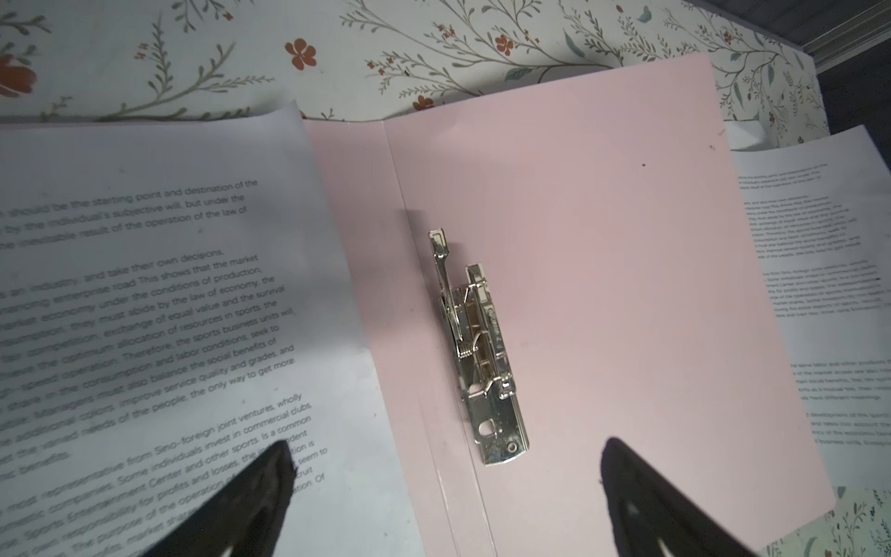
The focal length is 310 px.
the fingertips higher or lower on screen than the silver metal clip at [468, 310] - lower
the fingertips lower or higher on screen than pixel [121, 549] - higher
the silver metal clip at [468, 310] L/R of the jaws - right
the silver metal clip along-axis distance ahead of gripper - 9.1 cm
